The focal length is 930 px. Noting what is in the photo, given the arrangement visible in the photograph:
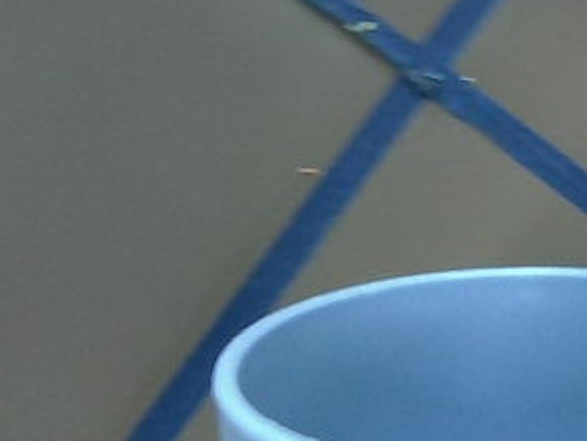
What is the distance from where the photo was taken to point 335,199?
24.8 centimetres

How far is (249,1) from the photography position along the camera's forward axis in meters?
0.250

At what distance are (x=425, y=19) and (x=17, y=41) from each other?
0.347 ft

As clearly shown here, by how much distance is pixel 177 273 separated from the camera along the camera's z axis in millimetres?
245

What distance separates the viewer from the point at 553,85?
252 millimetres

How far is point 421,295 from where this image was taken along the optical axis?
16.4 centimetres

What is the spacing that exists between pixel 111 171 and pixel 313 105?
0.054 meters

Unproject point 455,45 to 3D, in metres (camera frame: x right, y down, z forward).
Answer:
(0.044, -0.048, 0.252)

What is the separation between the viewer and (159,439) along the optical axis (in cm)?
24.2

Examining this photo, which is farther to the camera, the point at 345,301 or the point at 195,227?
the point at 195,227

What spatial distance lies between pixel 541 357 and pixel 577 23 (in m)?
0.131

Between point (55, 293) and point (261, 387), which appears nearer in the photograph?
point (261, 387)

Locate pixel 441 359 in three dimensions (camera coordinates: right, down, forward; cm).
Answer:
(2.6, 2.4, 16.0)

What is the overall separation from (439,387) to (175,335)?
0.101m

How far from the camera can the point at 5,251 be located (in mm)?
244

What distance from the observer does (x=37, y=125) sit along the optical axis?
0.245m

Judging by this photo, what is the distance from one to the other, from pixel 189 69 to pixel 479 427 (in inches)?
5.19

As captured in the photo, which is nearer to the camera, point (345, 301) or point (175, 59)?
point (345, 301)

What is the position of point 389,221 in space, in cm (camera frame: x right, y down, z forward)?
(2.6, 0.0, 24.8)

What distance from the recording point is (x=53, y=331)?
24.3cm

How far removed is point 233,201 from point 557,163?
0.292 feet
